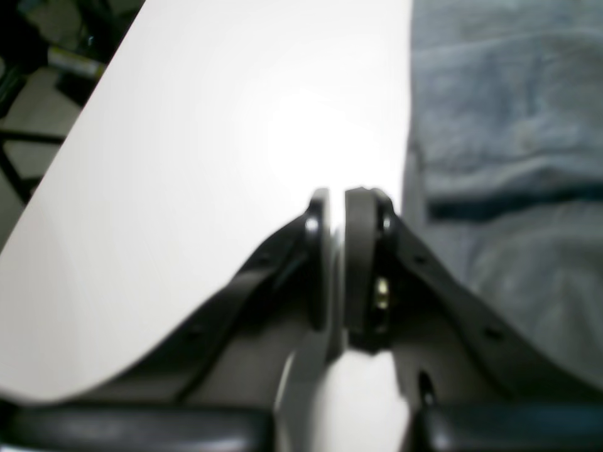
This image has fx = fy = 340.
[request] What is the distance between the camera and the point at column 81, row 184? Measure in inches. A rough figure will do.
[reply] 8
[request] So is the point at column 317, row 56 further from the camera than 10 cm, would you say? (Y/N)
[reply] Y
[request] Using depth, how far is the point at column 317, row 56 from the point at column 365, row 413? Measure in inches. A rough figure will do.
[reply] 6
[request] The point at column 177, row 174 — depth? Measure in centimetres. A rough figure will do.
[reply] 17
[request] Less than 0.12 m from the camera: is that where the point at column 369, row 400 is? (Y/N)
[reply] Y
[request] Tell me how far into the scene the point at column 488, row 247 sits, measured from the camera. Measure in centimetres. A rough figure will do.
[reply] 9
